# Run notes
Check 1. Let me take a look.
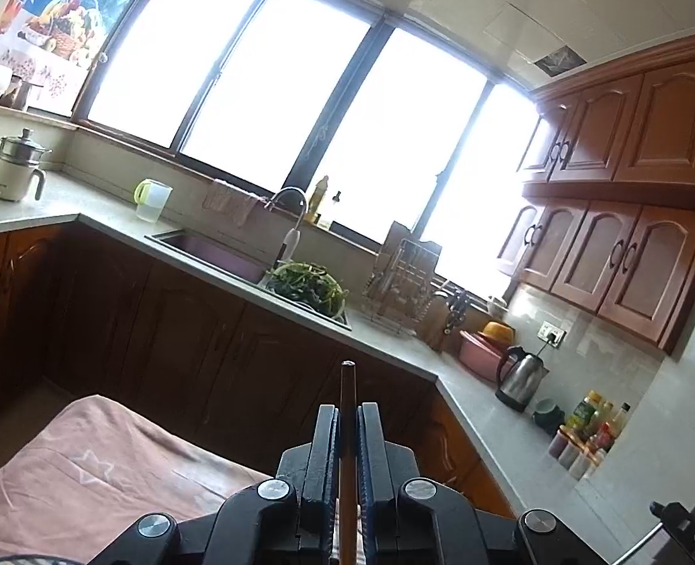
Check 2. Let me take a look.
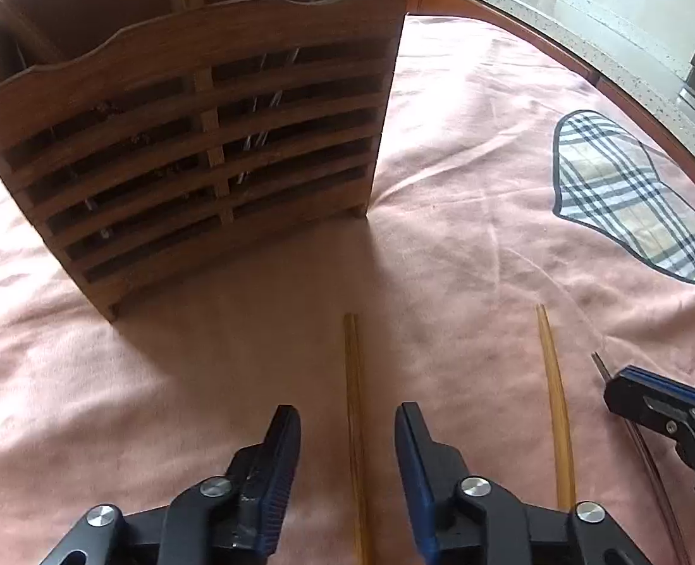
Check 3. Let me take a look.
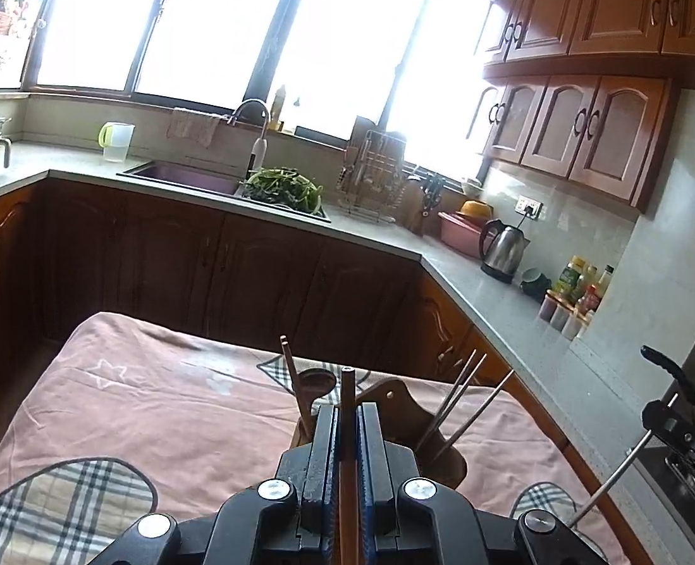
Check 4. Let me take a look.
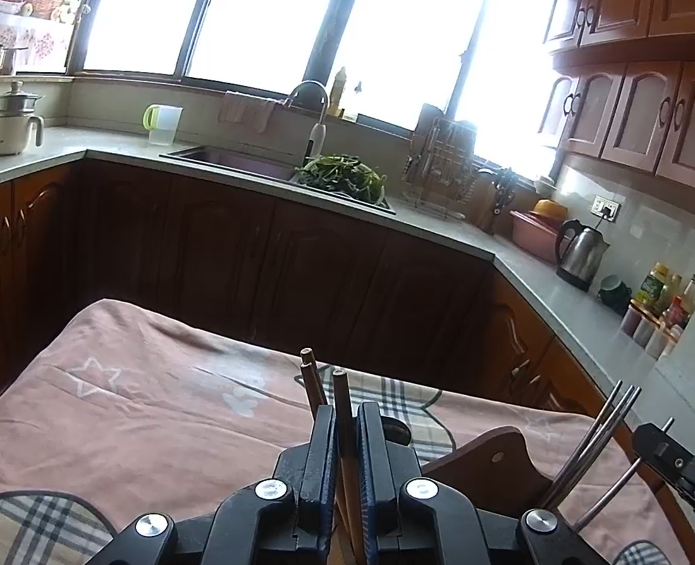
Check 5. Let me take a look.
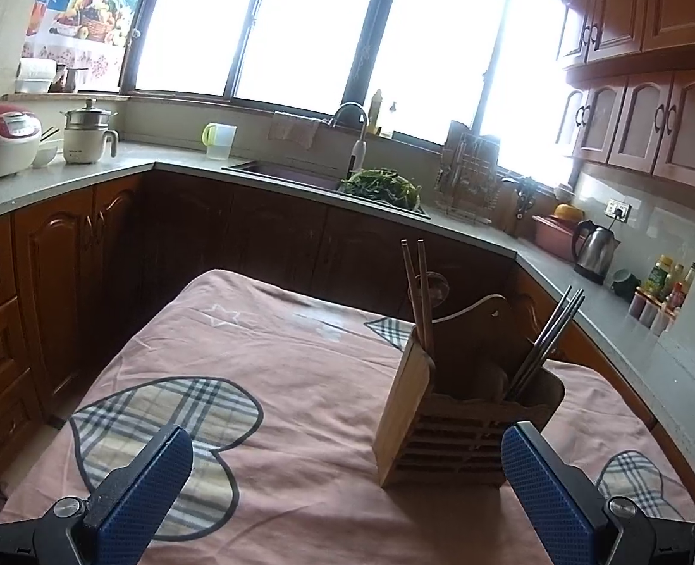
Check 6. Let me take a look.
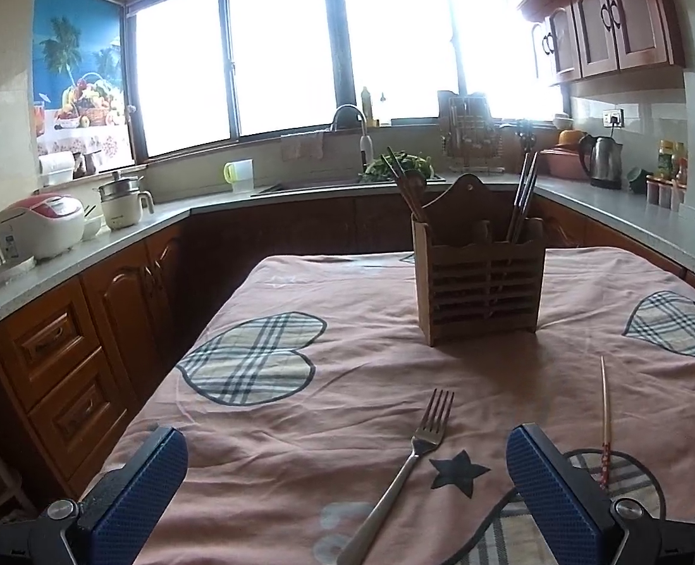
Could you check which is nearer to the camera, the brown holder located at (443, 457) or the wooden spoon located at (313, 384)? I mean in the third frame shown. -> wooden spoon
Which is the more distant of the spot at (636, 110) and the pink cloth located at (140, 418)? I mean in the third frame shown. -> spot at (636, 110)
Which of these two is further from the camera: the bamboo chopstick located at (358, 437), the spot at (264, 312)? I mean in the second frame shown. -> spot at (264, 312)
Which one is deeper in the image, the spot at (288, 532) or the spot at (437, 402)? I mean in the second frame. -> spot at (437, 402)
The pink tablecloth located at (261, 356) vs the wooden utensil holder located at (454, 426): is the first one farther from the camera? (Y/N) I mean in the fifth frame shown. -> Y.
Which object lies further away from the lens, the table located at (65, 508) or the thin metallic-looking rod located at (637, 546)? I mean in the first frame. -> thin metallic-looking rod
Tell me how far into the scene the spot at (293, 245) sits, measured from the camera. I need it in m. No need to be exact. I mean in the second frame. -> 0.2
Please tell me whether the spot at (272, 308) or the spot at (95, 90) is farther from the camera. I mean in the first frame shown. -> spot at (95, 90)
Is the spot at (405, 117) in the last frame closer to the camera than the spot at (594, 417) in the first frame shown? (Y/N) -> N.
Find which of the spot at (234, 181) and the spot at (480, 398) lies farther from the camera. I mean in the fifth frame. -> spot at (234, 181)
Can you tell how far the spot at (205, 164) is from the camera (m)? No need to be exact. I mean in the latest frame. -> 2.0
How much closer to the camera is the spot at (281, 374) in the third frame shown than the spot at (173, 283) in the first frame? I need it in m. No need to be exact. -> 0.6
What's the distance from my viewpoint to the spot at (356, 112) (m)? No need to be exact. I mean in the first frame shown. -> 1.9
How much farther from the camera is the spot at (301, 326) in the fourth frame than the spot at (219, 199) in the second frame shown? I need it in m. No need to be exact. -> 1.2
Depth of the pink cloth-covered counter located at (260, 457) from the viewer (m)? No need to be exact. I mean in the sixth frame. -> 0.3
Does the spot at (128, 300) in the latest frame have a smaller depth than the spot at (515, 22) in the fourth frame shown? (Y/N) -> Y.
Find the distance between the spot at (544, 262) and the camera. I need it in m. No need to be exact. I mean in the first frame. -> 1.5
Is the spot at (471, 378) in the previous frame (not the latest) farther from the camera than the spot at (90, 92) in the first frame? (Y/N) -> N.
